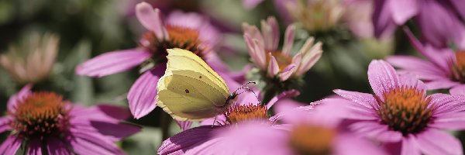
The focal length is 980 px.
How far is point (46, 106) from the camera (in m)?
0.417
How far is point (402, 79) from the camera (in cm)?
38.9
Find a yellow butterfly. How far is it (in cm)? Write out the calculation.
Position in the image: (191, 87)
Endpoints: (167, 69), (223, 111)
Size in pixels = sqrt((223 - 167)^2 + (111 - 69)^2) = 70 px
Physical size: about 2.7 cm
Depth = focal length * physical size / size in pixels = 980 * 2.7 / 70 = 37.8 cm
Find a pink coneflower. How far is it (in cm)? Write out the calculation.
Position in the image: (279, 56)
Endpoints: (243, 35), (312, 66)
Size in pixels = sqrt((312 - 243)^2 + (66 - 35)^2) = 76 px
Physical size: about 3.2 cm
Depth = focal length * physical size / size in pixels = 980 * 3.2 / 76 = 41.3 cm
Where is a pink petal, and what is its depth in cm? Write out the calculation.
Position in the image: (112, 62)
Endpoints: (76, 71), (150, 53)
Size in pixels = sqrt((150 - 76)^2 + (71 - 53)^2) = 76 px
Physical size: about 3.3 cm
Depth = focal length * physical size / size in pixels = 980 * 3.3 / 76 = 42.6 cm
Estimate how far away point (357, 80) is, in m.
0.519
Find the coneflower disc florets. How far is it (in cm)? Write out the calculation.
Position in the image: (173, 42)
Endpoints: (139, 43), (202, 41)
Size in pixels = sqrt((202 - 139)^2 + (43 - 41)^2) = 63 px
Physical size: about 2.7 cm
Depth = focal length * physical size / size in pixels = 980 * 2.7 / 63 = 42.0 cm
